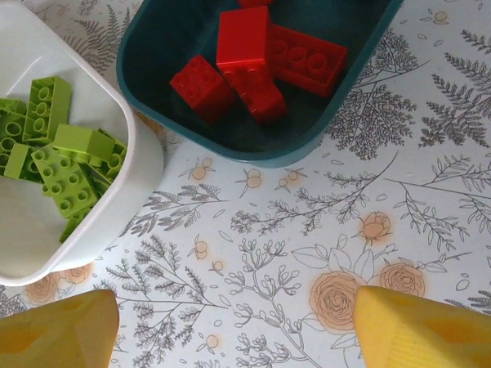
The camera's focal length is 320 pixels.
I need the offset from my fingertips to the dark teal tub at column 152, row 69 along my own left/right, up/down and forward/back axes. 6.4 centimeters left / 4.6 centimeters up / 20.1 centimeters forward
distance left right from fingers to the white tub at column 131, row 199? 7.5 centimeters left
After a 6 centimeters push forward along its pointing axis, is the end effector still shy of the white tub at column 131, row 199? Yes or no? yes
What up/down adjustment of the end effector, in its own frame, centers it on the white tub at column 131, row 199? 4.0 centimeters down
